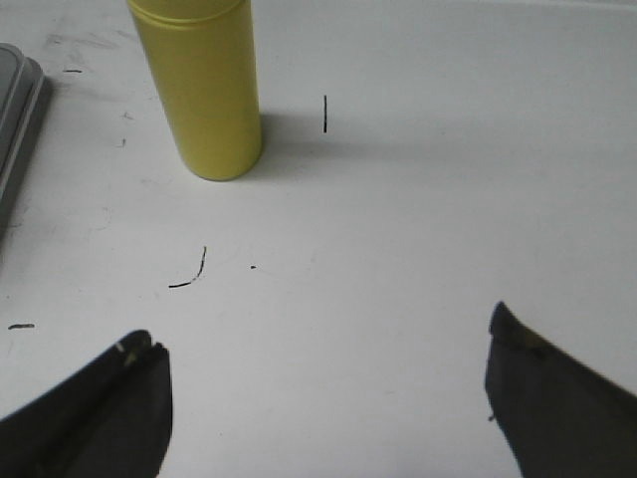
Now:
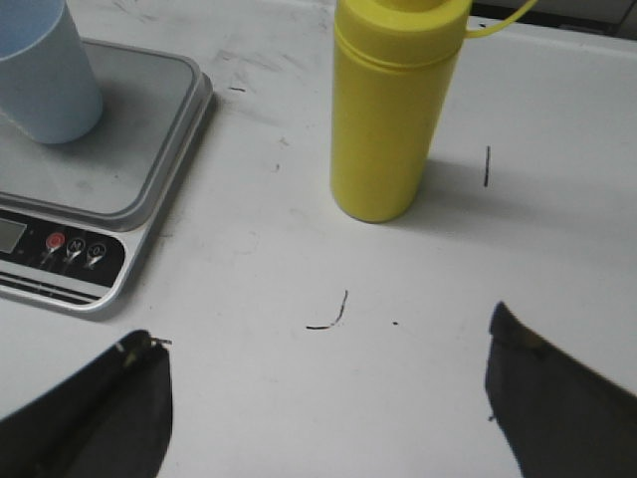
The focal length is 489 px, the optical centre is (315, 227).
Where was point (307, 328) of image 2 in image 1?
[169, 287]
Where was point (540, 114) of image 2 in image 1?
[367, 61]
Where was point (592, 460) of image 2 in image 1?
on the gripper
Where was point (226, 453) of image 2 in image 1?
hidden
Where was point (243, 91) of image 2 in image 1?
[79, 72]
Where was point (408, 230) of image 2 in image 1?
[259, 183]
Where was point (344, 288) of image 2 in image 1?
[202, 245]
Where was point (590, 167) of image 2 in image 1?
[413, 103]
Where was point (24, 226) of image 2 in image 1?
out of view
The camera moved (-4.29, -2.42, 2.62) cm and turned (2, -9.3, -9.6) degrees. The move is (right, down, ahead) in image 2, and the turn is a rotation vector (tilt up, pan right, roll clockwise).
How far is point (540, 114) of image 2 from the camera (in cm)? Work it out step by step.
In image 1: (367, 61)
Lens distortion: small
With the camera's turn undone = (367, 61) rotated by (-2, 9.3, 9.6) degrees = (475, 92)
Shift in x = 475 - 540 = -65 px
Pixels from centre = 475 - 315 = 160 px
Depth = (focal length × move right - pixels from centre × move ahead) / shift = (489 × (-4.29) - 160 × 2.62) / (-65) = (-2097.81 - 419.2) / (-65) = -2517.01 / (-65) = 38.7 cm
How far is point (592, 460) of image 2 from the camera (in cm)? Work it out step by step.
In image 1: it moves with the camera, so can't triangulate
Depth by eye ≈ 7.5 cm
